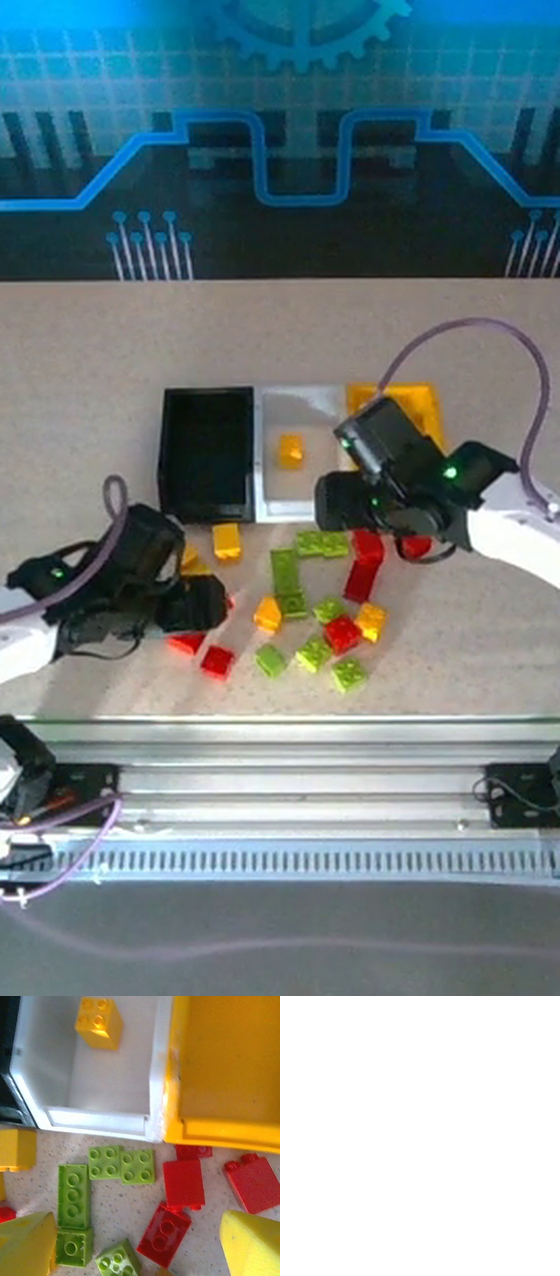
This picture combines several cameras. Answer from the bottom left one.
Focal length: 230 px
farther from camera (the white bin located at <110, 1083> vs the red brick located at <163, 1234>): the white bin
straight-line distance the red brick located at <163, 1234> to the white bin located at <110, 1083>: 6.1 inches
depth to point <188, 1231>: 8.6 inches
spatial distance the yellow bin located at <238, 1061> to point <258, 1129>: 3.1 inches
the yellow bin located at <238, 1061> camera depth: 8.6 inches
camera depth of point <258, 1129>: 6.8 inches
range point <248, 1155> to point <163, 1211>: 3.4 inches
